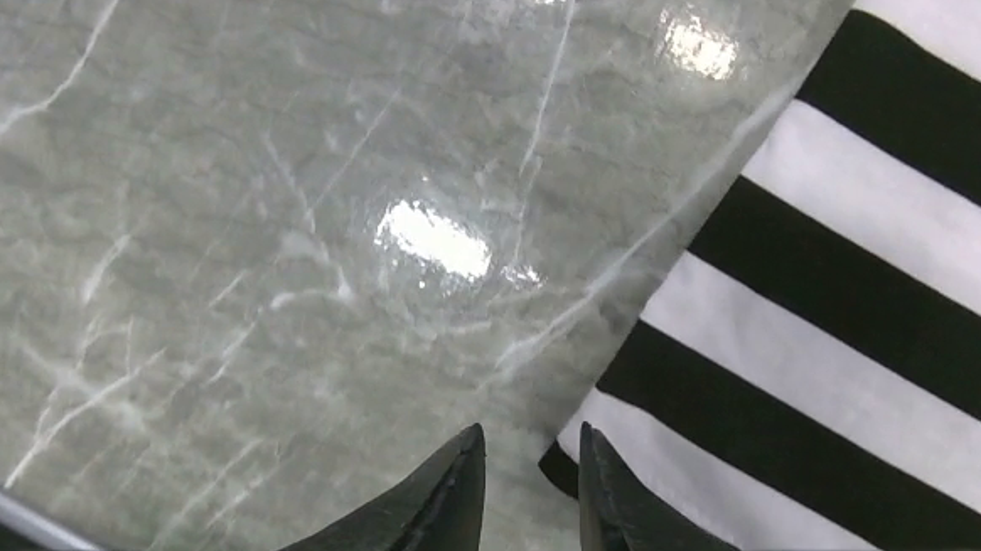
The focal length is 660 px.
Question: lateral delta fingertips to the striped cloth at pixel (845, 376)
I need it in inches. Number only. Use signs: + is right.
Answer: 2.9

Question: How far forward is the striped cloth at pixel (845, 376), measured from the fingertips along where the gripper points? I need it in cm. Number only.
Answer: 1.5

